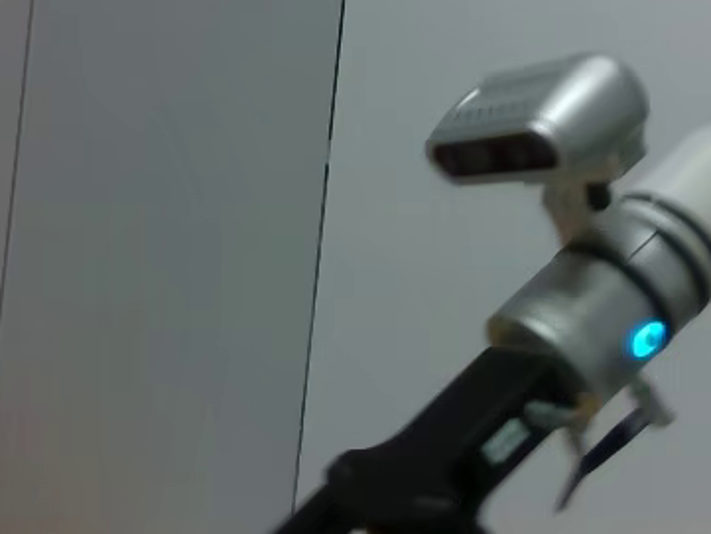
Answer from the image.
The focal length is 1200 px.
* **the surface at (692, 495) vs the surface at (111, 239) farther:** the surface at (692, 495)
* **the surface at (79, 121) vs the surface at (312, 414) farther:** the surface at (312, 414)
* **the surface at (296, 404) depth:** 102.3 centimetres
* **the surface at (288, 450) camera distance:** 101.6 centimetres
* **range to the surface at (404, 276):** 101.8 centimetres
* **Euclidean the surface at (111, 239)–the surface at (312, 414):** 32.7 centimetres
